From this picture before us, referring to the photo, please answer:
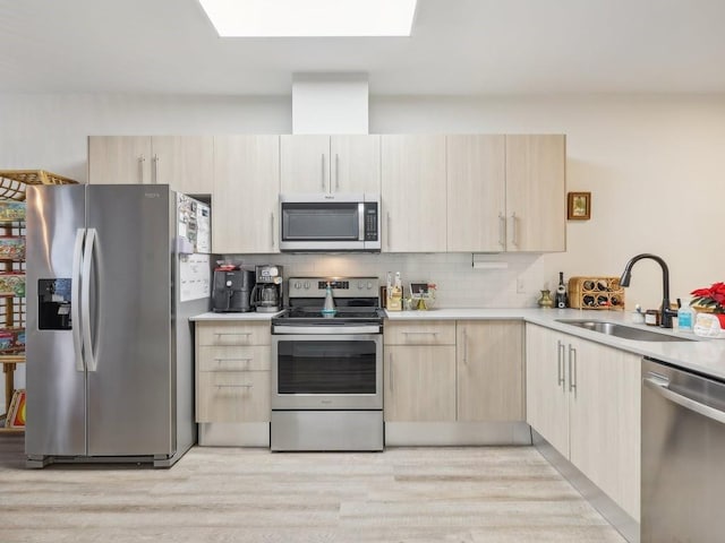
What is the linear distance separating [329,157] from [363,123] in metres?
0.39

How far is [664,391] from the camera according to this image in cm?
162

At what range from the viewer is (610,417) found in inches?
79.0

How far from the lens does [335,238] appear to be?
3.33 m

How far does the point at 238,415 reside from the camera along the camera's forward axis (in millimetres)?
3061

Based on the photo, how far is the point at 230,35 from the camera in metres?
2.83

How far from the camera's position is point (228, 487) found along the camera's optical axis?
252cm

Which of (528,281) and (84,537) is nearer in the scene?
(84,537)

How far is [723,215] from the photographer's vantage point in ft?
12.2

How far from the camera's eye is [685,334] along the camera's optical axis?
2.12 metres

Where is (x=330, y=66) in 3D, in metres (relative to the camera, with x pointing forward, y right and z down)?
(3.29, -0.23, -1.45)

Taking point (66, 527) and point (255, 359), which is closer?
point (66, 527)

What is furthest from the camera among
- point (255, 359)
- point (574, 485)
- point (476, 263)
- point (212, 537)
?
point (476, 263)

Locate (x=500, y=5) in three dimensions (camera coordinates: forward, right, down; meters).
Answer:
(2.52, 0.74, -1.44)

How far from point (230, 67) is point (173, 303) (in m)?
1.70

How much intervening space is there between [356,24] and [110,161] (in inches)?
78.9

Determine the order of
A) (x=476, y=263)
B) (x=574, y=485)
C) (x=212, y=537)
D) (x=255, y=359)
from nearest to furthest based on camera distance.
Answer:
(x=212, y=537) → (x=574, y=485) → (x=255, y=359) → (x=476, y=263)

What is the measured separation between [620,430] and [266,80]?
316 cm

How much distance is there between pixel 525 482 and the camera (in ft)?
8.39

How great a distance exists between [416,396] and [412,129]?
2.08 metres

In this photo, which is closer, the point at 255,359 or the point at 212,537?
the point at 212,537

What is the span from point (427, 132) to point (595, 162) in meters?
1.35

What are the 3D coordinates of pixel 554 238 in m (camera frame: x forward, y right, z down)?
(3.36, 1.39, -0.24)
